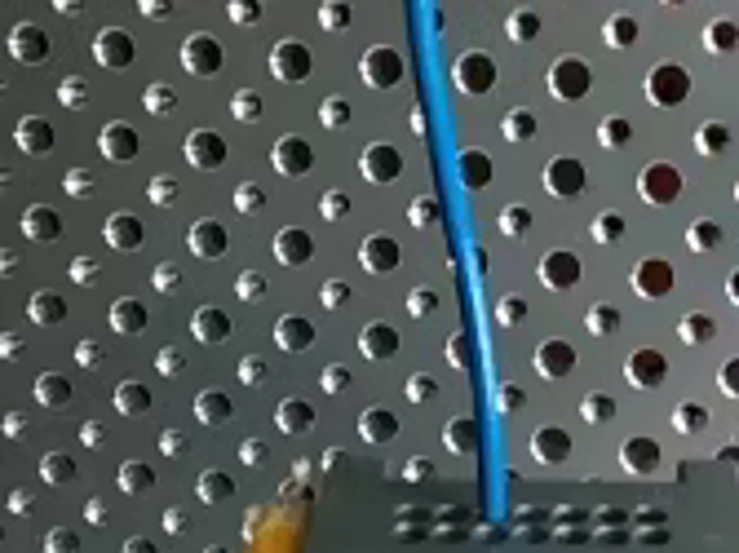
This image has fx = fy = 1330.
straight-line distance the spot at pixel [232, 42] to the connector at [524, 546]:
202 mm.
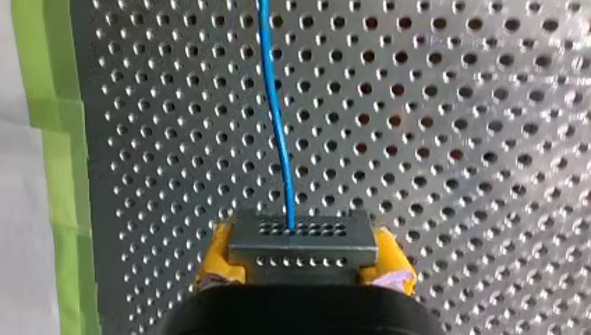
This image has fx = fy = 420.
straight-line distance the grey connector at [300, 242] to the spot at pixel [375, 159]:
179 mm.
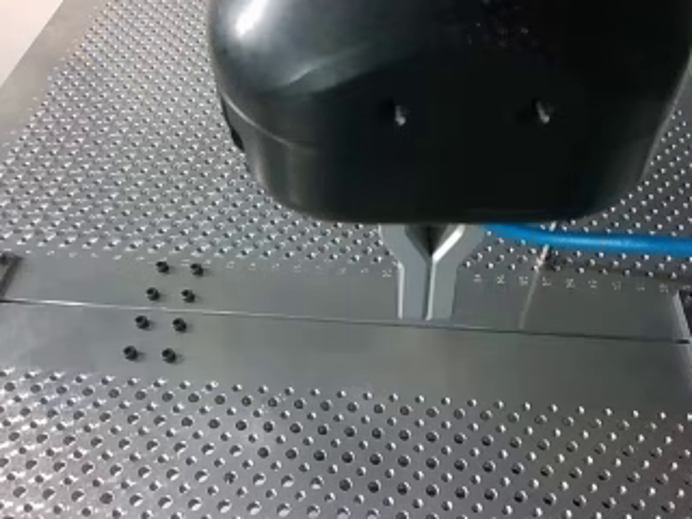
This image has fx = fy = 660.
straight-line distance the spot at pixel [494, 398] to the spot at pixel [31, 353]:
363 mm.
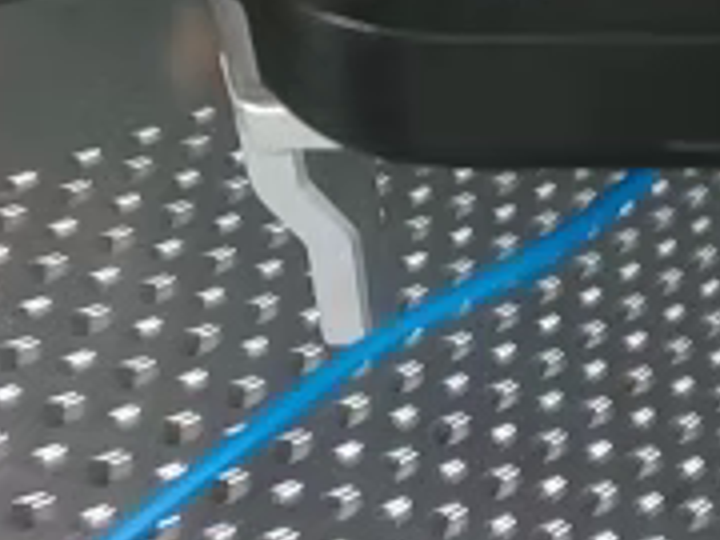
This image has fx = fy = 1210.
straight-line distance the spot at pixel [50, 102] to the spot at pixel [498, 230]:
140 mm.
